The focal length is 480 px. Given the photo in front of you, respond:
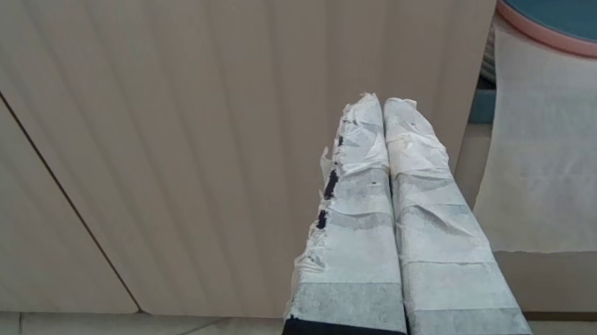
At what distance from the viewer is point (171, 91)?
16.06 inches

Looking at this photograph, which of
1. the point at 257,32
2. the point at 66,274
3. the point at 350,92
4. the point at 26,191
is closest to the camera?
the point at 257,32

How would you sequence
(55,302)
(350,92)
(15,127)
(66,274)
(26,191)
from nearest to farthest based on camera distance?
1. (350,92)
2. (15,127)
3. (26,191)
4. (66,274)
5. (55,302)

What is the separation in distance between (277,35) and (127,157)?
0.696 feet

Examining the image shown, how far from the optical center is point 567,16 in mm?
453

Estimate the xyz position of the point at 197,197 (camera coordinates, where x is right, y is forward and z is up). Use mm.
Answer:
(-104, 519, -31)

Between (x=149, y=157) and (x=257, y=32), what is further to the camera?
(x=149, y=157)

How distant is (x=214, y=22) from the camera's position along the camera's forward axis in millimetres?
352

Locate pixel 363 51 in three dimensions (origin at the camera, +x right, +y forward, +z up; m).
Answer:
(0.051, 0.359, 0.089)

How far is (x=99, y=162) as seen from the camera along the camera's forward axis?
0.489 meters

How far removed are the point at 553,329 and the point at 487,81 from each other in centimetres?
49.0

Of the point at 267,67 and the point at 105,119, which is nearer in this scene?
the point at 267,67

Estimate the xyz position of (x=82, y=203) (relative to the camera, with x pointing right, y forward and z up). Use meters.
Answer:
(-0.233, 0.547, -0.038)

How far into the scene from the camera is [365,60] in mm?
365

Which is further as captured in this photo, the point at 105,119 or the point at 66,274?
the point at 66,274

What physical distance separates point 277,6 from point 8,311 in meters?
0.733

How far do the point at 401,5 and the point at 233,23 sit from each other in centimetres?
12.3

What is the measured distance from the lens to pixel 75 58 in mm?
392

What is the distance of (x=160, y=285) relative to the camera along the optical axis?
2.239 ft

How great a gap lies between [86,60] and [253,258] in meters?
0.312

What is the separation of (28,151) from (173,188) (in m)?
0.140

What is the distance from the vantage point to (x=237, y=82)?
0.394m

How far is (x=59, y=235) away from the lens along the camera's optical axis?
0.605 meters
